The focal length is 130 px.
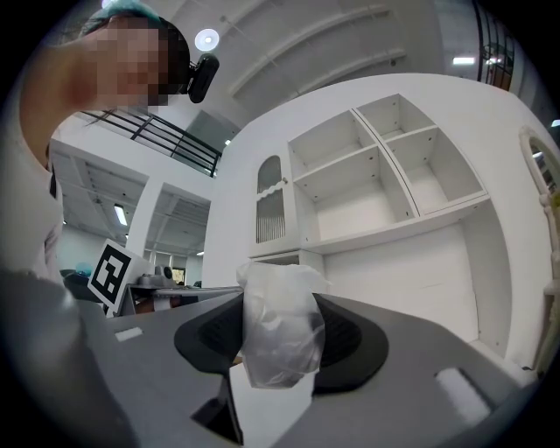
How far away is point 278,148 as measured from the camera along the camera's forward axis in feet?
2.437

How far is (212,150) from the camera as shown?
7.724ft

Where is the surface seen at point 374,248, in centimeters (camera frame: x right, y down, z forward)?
(42.5, 10.9, 52.2)

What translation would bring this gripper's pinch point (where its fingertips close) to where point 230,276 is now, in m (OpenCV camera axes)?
(-0.457, 0.420, 1.027)

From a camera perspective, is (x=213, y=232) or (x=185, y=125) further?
(x=185, y=125)

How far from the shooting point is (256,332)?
0.085 m

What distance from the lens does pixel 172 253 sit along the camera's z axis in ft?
16.086

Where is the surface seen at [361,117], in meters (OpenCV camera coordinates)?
(0.379, -0.503, 0.462)

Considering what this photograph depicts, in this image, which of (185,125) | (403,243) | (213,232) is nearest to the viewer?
(403,243)

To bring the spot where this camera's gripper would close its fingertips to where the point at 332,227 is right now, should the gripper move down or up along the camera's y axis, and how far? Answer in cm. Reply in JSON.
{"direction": "up", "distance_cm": 4.1}

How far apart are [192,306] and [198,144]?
3.183m

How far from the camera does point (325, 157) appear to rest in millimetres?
812

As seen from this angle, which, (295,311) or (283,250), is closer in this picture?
(295,311)

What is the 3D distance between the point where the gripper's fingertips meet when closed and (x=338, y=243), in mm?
394

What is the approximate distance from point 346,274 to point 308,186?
0.465 meters

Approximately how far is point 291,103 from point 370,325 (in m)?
2.140

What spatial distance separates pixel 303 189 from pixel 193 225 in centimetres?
337.3

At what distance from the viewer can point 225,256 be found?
1267 millimetres

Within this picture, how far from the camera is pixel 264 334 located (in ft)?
0.273

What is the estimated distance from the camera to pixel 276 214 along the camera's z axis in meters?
0.602

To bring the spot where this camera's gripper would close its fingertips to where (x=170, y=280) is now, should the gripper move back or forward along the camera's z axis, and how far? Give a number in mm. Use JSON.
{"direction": "forward", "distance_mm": 39}

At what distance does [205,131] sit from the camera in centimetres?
284.0

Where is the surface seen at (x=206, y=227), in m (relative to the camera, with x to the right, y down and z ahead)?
(-1.991, 0.060, 3.248)

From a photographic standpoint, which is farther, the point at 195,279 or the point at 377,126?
the point at 195,279

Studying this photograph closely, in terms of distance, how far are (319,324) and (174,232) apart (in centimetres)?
467.4

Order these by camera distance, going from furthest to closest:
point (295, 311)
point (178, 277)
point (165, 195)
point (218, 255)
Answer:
1. point (178, 277)
2. point (165, 195)
3. point (218, 255)
4. point (295, 311)

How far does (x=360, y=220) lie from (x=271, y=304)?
0.652 metres
